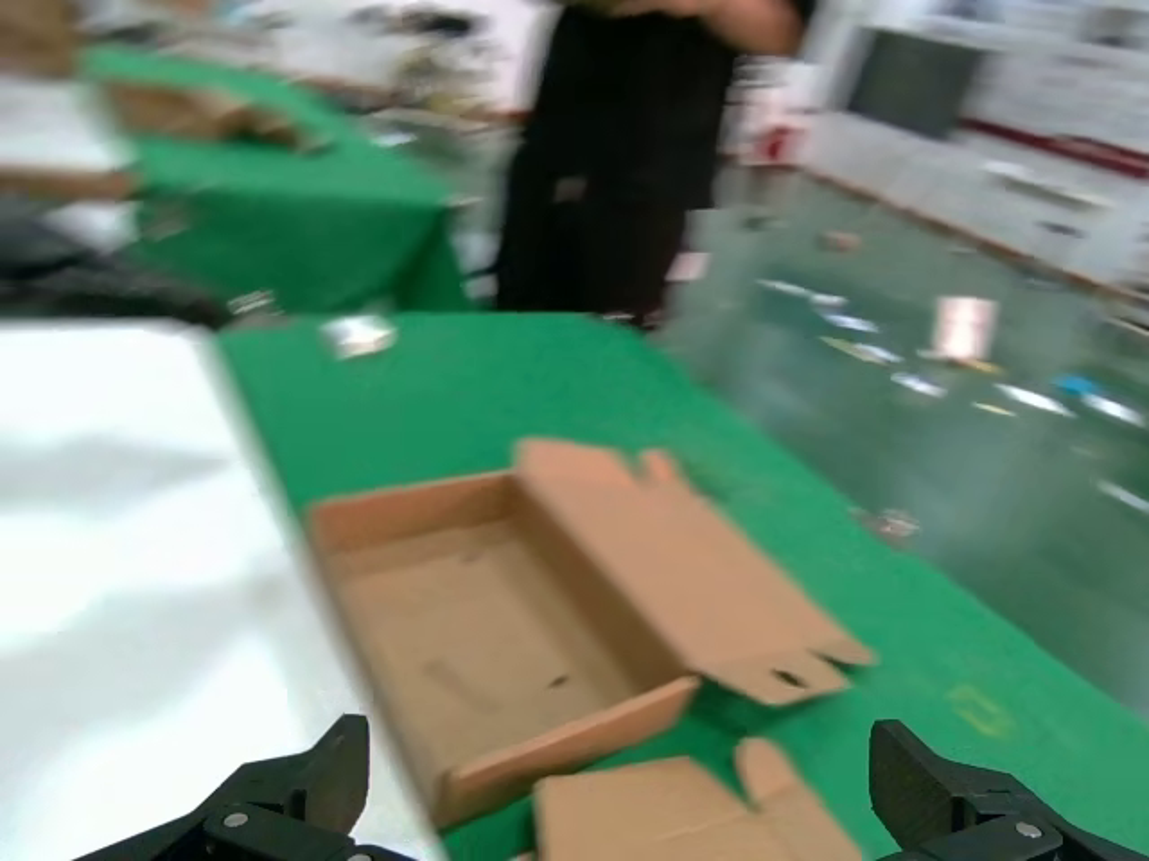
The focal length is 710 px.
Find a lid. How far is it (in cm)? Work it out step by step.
Position in the image: (724, 605)
Opposite edges: (550, 439), (817, 695)
Span in the image = √((817 − 550)² + (695 − 439)²) = 370 px
Actual span ≈ 32.2 cm
Distance from the camera = focal length × actual span ÷ span in the image = 710 × 32.2 ÷ 370 = 61.8 cm
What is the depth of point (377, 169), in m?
1.495
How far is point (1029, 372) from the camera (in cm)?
404.4
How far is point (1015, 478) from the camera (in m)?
2.862
